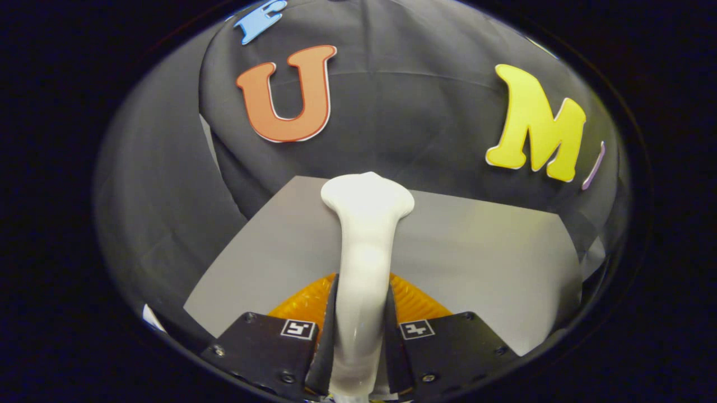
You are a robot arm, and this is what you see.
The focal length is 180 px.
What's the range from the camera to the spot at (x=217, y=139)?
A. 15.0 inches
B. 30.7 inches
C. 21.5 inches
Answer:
A. 15.0 inches
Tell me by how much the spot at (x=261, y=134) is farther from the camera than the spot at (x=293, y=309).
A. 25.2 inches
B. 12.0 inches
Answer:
B. 12.0 inches
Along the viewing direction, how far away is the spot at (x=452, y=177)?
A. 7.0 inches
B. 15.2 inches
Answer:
B. 15.2 inches
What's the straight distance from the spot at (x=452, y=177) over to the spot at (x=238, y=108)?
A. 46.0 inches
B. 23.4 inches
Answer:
B. 23.4 inches
